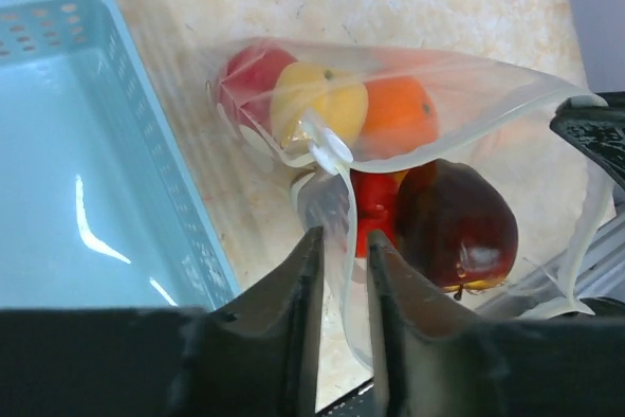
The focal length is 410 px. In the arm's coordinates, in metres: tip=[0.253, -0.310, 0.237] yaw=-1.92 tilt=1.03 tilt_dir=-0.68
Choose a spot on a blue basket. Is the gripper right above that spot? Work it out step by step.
Blue basket: pixel (107, 228)
Spot straight below the gripper: (223, 227)
Offset right in the image ≈ -0.086 m
Offset up in the image ≈ 0.000 m
Image right, in the arm's axes = (cos(yaw), sin(yaw)) = (cos(-1.92), sin(-1.92)) = (-0.342, -0.940)
Image up, in the arm's axes = (-sin(yaw), cos(yaw)) = (0.940, -0.342)
Move = offset right × image right + offset up × image up = -0.086 × (-0.342, -0.940) + 0.000 × (0.940, -0.342) = (0.029, 0.081) m
Target = tip + move = (0.253, -0.310) + (0.029, 0.081) = (0.282, -0.229) m
Length of the move = √(0.029² + 0.081²) = 0.086 m
Lined up (within 0.02 m)? 0.086 ≥ 0.02, so no
